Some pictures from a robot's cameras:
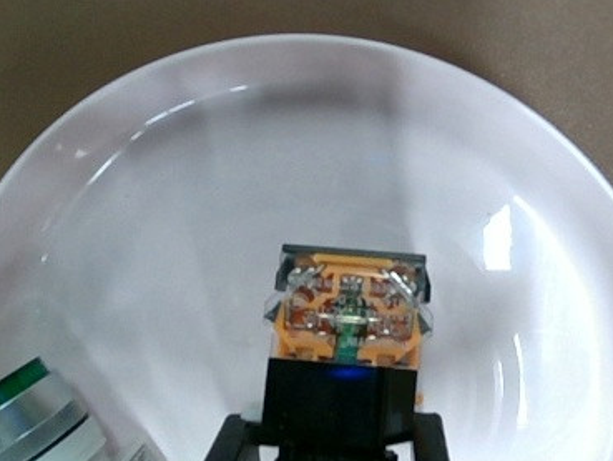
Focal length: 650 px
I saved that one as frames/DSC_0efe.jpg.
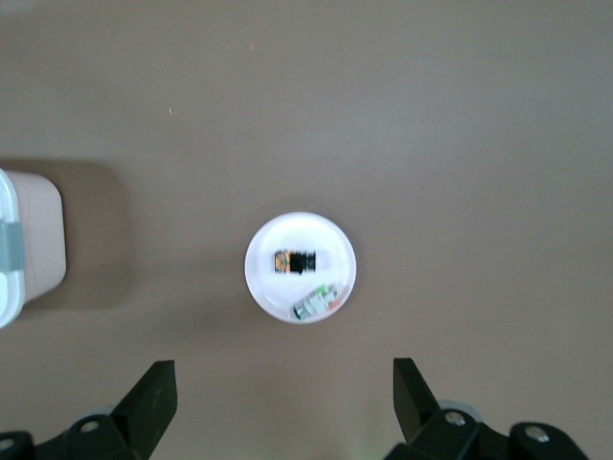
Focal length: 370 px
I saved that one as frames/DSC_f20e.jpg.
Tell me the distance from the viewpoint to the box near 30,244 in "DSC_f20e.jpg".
516mm
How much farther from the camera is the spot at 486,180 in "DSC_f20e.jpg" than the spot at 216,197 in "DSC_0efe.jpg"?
440mm
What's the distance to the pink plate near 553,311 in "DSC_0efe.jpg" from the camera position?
162mm
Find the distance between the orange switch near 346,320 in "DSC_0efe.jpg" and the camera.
147mm
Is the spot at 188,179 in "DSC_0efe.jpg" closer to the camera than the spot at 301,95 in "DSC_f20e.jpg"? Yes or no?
yes
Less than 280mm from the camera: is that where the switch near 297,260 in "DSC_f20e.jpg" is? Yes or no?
no
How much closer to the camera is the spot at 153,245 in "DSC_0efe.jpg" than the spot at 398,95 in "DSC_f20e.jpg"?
420mm
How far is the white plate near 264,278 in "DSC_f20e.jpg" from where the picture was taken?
634mm
